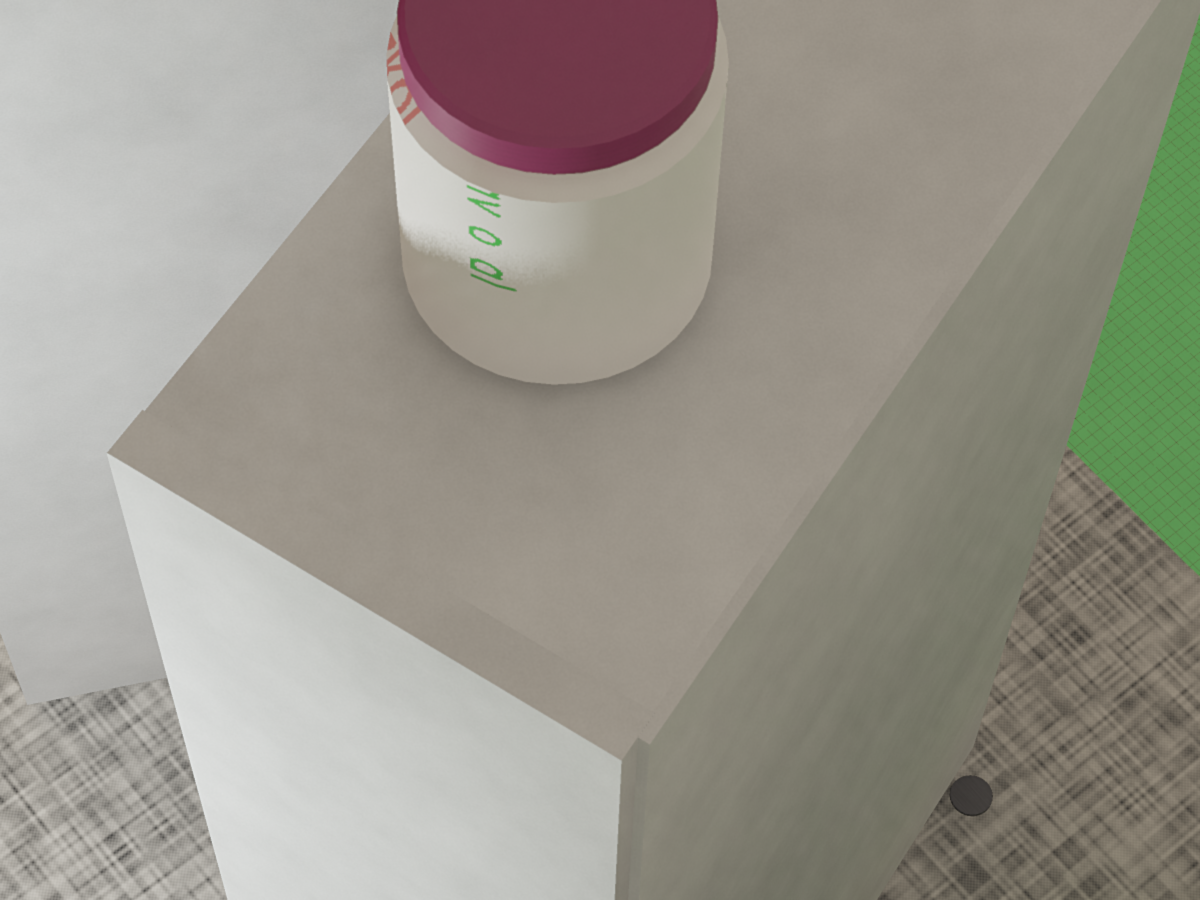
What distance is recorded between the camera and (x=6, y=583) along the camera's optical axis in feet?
4.423

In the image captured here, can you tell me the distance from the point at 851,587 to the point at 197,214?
1.114 feet

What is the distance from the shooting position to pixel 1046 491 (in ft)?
3.974

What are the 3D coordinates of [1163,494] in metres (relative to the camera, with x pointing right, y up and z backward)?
(0.412, -0.033, -2.220)

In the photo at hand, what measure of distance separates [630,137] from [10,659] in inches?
30.40

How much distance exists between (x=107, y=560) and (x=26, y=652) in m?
0.089

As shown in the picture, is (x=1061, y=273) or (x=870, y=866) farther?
(x=870, y=866)

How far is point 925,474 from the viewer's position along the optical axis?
927mm

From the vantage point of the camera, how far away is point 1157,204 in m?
2.342

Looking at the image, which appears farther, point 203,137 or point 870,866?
point 870,866

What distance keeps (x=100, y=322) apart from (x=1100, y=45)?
0.465 m

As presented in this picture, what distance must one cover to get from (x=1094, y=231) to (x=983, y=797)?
520mm

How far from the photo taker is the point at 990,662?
1.342m

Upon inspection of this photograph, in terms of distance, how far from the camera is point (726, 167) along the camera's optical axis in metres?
0.843

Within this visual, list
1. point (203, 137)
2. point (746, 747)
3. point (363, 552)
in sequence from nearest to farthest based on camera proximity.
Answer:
1. point (363, 552)
2. point (746, 747)
3. point (203, 137)

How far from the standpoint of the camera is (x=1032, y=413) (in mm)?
1065

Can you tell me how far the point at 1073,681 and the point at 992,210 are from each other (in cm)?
67.4

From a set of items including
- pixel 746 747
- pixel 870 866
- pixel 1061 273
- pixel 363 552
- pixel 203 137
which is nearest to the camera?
pixel 363 552

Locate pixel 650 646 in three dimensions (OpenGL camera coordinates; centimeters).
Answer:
(1.3, -5.0, -77.3)

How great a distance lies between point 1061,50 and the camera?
0.864m

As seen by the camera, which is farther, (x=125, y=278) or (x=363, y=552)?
(x=125, y=278)

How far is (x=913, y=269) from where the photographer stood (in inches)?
32.61

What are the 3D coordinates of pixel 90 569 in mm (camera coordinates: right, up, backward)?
(-227, -53, -1354)
